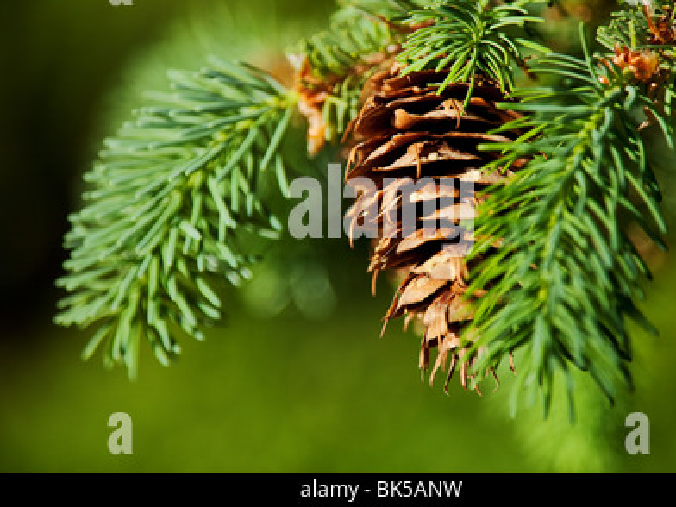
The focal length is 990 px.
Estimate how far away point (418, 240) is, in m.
0.22
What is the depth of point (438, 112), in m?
0.23
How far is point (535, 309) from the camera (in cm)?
20.3
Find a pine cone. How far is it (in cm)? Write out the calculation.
Pixel: (444, 199)
Opposite edges: (423, 71), (430, 381)
Size in pixels = √((430 − 423)² + (381 − 71)²) = 310 px
Actual size ≈ 7.3 cm
Depth = focal length × actual size / size in pixels = 990 × 7.3 / 310 = 23.3 cm
